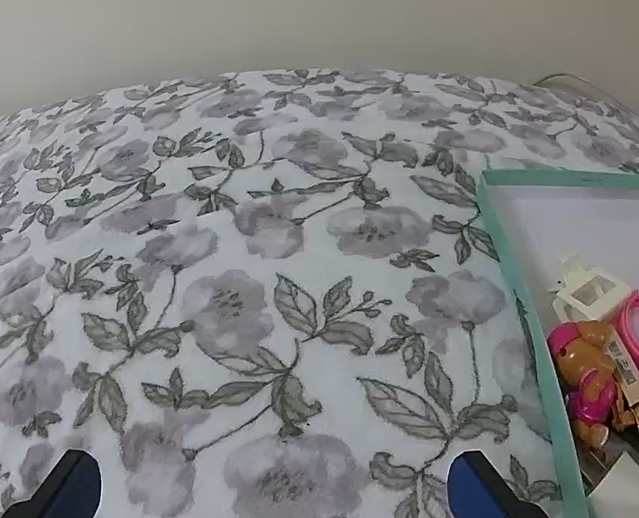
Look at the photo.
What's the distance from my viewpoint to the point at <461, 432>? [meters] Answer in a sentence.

I'd say 0.238 m.

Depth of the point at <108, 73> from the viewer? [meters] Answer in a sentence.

Its depth is about 0.624 m.

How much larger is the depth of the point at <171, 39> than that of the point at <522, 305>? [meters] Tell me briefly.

Looks like 0.304 m.

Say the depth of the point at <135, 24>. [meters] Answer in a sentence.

That's 0.563 m.

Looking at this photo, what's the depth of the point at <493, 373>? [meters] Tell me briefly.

Roughly 0.262 m from the viewpoint.

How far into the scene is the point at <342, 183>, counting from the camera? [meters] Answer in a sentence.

The depth is 0.392 m.

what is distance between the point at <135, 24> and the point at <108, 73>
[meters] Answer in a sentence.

I get 0.101 m.

